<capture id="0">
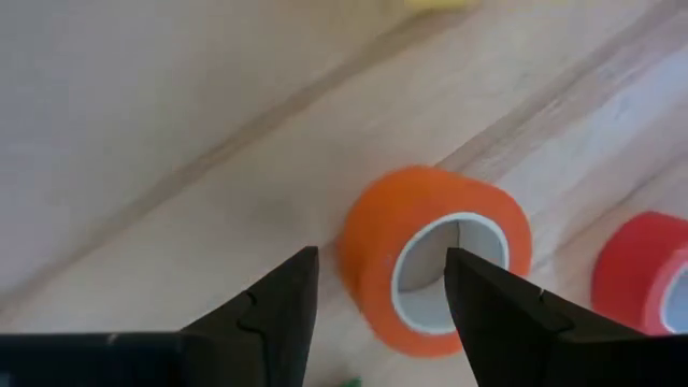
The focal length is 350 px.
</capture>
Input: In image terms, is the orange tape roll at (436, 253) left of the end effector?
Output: no
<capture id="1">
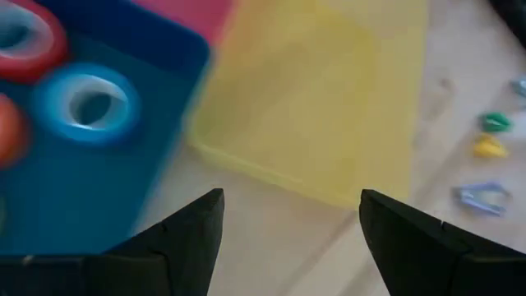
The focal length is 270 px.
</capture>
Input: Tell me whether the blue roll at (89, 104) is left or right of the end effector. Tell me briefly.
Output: Pretty sure it's left.
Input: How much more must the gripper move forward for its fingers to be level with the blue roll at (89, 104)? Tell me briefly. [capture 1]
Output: 12.4 cm from the fingertips.
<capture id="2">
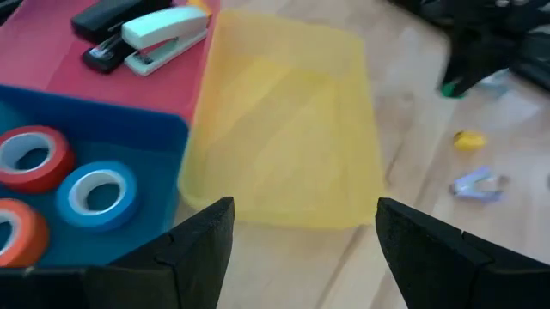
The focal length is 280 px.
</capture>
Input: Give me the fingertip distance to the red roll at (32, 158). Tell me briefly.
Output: Around 29.7 cm to the red roll at (32, 158).
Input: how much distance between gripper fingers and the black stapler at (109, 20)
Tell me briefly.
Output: My estimate: 33.0 cm.
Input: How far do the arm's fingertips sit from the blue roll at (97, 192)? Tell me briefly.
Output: Around 24.3 cm, I'd say.
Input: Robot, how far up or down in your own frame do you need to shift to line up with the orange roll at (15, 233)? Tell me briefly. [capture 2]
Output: Roughly 7.6 cm down.
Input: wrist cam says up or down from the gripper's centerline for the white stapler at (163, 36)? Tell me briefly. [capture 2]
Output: Nudge it up.
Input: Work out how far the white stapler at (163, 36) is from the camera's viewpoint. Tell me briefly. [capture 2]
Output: It's 33.1 cm away.
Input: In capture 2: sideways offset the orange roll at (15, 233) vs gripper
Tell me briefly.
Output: Looks like 21.8 cm to the left.
